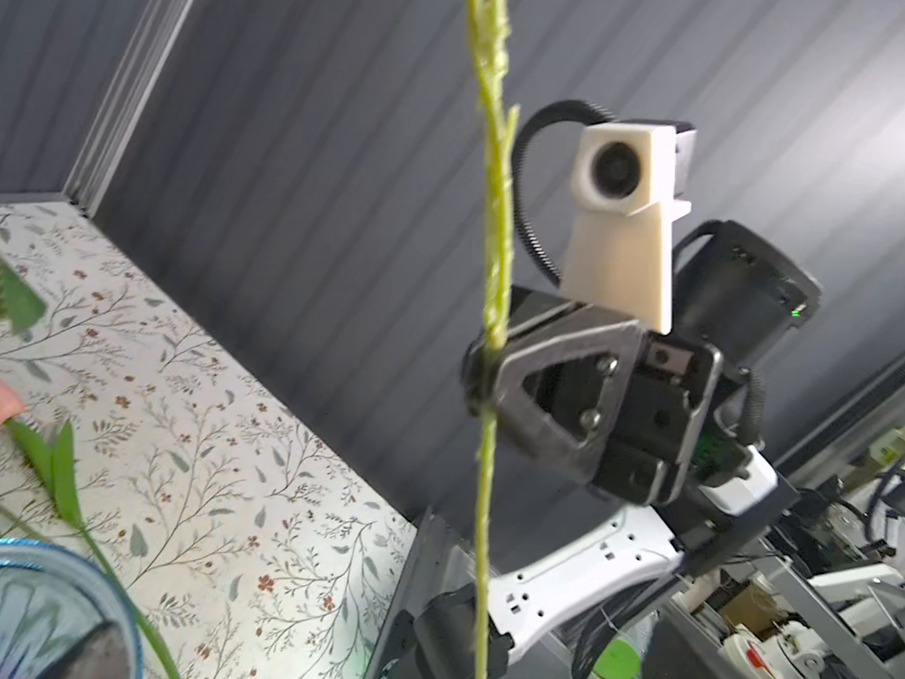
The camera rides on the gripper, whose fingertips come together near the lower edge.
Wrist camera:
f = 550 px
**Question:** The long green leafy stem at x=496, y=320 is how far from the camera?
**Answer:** 7.2 inches.

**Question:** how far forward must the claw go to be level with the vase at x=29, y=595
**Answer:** 4.0 inches.

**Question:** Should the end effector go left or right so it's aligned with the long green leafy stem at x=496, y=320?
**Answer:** Right.

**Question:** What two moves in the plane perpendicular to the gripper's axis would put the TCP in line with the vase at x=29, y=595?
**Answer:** Left: 5.8 inches, then down: 4.2 inches.

